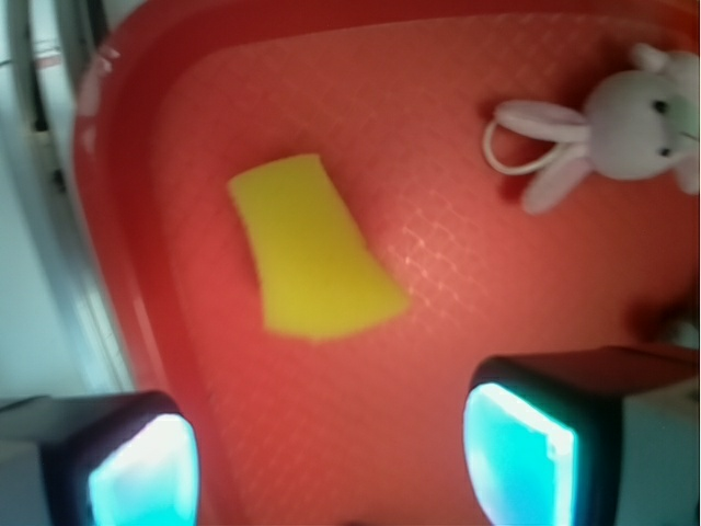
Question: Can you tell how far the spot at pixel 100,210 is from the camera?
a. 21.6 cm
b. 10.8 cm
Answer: b. 10.8 cm

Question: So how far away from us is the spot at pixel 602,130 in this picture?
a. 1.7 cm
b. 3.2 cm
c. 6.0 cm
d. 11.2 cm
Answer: d. 11.2 cm

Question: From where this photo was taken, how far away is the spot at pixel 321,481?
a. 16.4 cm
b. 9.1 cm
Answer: a. 16.4 cm

